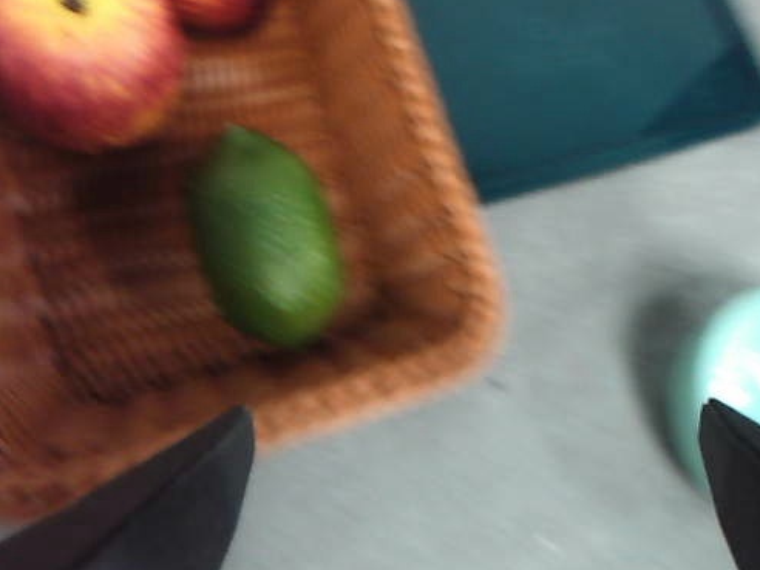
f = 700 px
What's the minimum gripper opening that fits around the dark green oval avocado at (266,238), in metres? 0.050 metres, roughly.
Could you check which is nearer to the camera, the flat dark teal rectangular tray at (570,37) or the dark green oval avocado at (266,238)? That would be the dark green oval avocado.
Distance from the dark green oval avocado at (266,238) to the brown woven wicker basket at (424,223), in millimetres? They're about 69 millimetres apart.
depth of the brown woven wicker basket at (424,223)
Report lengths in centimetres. It's 29.6 centimetres away.
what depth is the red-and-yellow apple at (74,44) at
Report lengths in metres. It's about 0.237 metres away.
